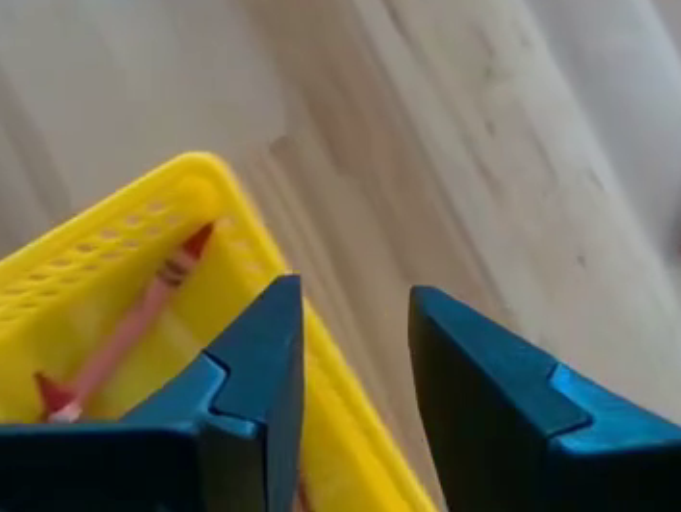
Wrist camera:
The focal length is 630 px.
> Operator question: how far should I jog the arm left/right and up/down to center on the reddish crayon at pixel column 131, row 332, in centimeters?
left: 6.7, down: 5.2
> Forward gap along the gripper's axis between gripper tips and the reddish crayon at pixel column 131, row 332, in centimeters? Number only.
7.3
